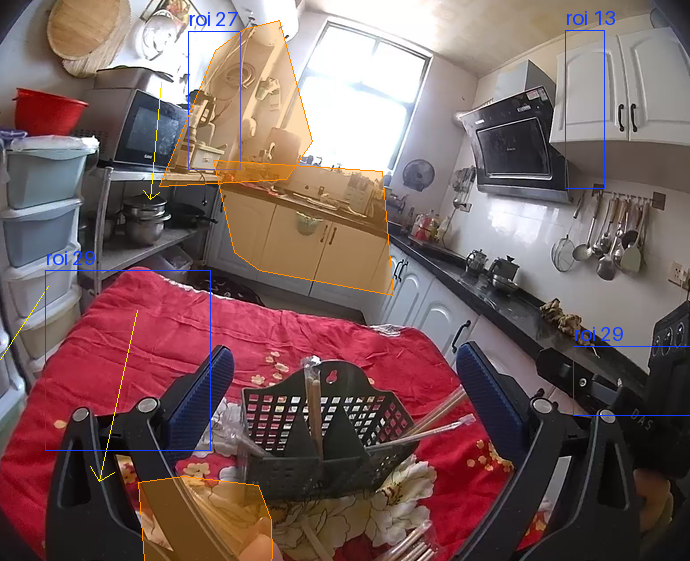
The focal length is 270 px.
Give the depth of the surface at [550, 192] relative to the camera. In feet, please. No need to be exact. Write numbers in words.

Three feet.

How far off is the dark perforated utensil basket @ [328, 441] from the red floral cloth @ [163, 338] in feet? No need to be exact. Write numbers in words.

One foot.

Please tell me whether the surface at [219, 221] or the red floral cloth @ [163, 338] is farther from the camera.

The surface at [219, 221].

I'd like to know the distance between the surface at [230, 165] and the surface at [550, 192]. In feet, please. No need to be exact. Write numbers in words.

Seven feet.

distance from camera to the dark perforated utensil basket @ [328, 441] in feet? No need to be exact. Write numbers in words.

One foot.

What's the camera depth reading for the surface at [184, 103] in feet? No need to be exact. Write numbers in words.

Three feet.

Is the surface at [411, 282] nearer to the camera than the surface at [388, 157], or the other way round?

The surface at [411, 282].

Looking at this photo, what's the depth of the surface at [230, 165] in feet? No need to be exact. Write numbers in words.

Six feet.

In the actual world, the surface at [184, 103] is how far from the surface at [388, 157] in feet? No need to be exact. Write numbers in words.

Six feet.

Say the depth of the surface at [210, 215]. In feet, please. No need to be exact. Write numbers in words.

Six feet.

